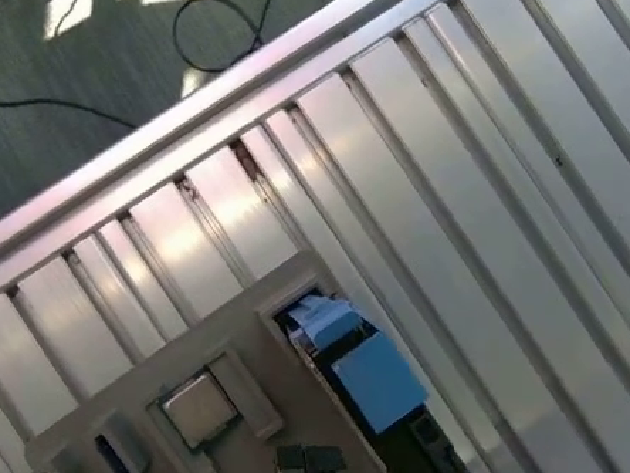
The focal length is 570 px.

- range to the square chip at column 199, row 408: 12.2 in.
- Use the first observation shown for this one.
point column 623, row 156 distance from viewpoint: 14.3 in.
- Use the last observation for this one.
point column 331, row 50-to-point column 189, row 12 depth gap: 33.0 in.
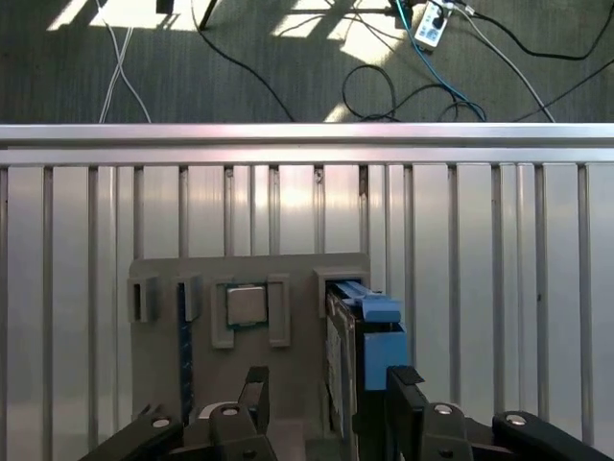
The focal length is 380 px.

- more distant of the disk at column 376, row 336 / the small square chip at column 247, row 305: The small square chip.
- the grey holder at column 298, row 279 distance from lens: 12.9 in.
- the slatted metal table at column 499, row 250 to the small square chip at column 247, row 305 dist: 9.0 in.
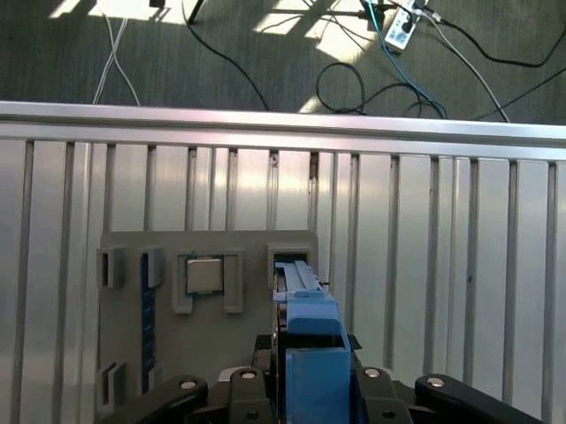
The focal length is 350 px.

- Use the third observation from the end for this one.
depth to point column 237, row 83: 13.4 in.
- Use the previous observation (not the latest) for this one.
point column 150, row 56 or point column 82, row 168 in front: Point column 82, row 168.
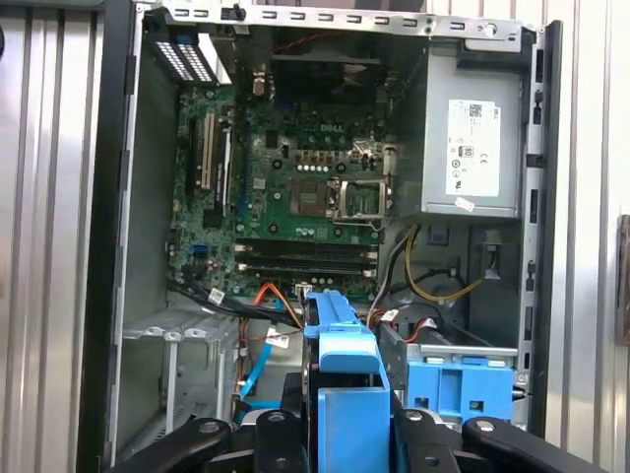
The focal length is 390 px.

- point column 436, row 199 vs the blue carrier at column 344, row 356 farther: Point column 436, row 199.
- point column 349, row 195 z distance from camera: 17.8 in.
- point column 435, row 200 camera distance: 12.3 in.
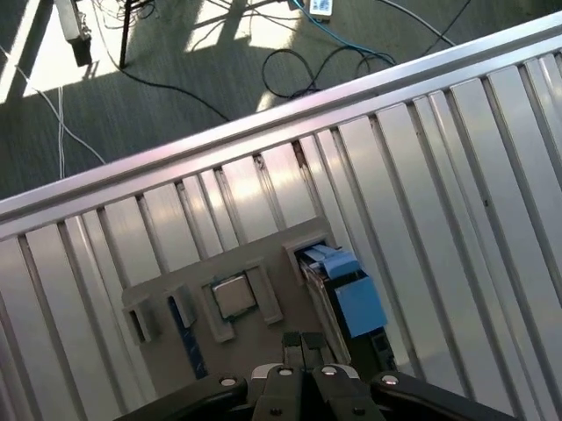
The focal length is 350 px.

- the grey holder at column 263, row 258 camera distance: 12.9 in.
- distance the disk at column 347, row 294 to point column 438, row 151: 9.1 in.
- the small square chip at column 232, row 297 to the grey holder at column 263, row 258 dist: 1.8 in.
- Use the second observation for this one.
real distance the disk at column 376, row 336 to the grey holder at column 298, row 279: 6.1 in.
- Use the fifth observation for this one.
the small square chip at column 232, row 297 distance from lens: 12.5 in.
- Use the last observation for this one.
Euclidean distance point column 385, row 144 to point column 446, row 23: 46.0 in.
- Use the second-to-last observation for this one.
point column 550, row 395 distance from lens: 18.5 in.
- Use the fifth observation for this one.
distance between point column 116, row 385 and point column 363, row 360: 10.4 in.
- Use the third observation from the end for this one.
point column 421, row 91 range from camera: 47.3 in.
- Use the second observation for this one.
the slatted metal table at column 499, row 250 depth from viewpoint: 13.5 in.
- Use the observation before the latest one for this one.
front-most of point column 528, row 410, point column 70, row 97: Point column 528, row 410.
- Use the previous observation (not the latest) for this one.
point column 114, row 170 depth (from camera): 11.8 in.
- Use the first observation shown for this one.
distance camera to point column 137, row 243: 13.3 in.
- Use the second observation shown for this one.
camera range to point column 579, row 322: 13.4 in.
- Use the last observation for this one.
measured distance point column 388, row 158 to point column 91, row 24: 50.0 in.
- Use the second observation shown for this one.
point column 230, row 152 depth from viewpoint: 13.4 in.
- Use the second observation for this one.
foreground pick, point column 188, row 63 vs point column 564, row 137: Point column 564, row 137.
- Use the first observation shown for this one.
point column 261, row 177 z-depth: 13.7 in.
